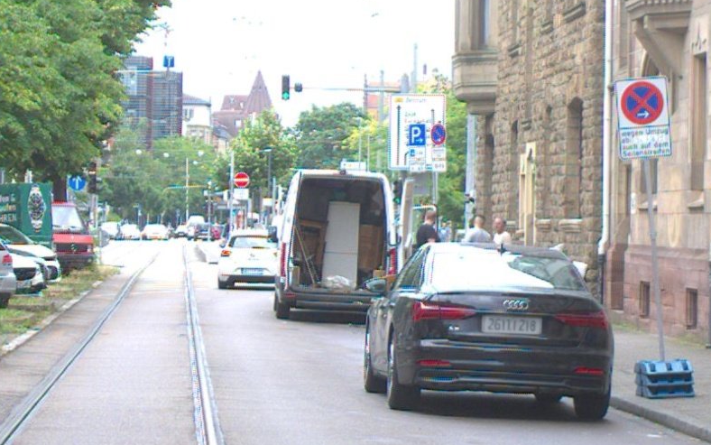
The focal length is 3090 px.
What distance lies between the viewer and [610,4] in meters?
49.4

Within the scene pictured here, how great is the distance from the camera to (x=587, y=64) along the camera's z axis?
172 ft

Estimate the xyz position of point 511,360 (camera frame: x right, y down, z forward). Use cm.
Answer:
(128, 113, 2539)

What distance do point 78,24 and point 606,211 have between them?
9.77 metres

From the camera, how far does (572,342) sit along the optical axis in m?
25.5

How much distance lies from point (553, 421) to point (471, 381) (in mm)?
912

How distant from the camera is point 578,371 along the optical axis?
25.5 metres

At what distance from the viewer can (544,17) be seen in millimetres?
62549

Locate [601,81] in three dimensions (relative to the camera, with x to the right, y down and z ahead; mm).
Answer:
(3981, -2256, 50317)

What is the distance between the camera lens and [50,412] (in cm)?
2460

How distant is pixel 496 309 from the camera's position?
1001 inches

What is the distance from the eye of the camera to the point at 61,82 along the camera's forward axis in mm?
46658

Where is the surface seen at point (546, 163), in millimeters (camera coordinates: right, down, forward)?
(3582, -1091, 58252)

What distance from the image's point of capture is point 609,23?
164ft
